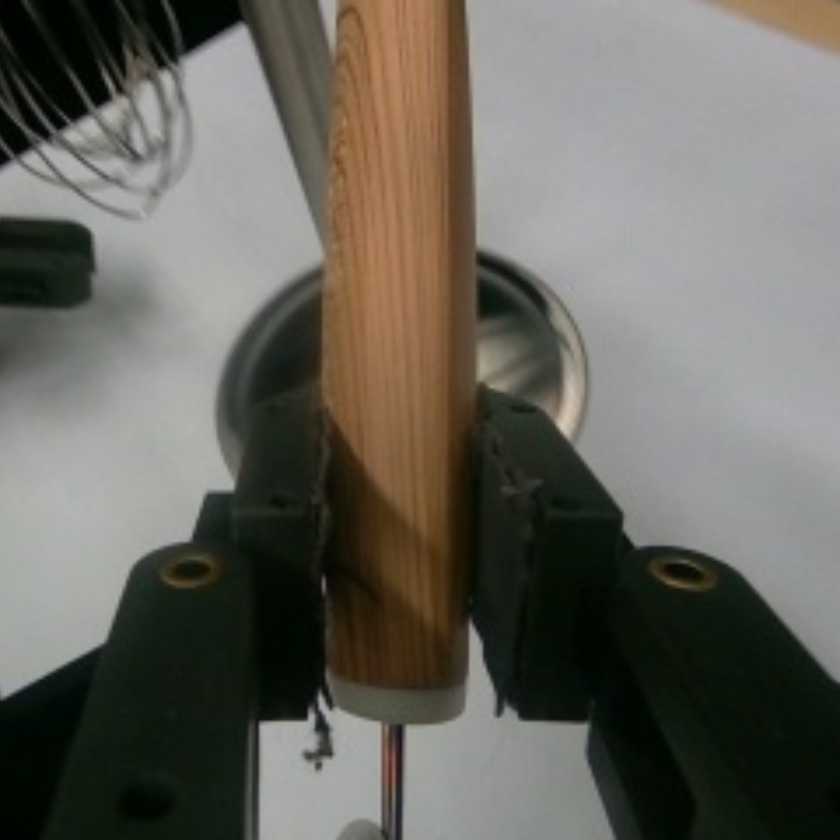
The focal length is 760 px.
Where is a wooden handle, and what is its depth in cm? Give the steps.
Location: (393, 330)
Edge pixels: (323, 362), (474, 362)
Size in pixels = 474 - 323 = 151 px
True size: about 1.9 cm
Distance = focal length * true size / size in pixels = 760 * 1.9 / 151 = 9.6 cm
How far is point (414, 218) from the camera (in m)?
0.092
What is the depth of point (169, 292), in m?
0.369
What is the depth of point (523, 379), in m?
0.287
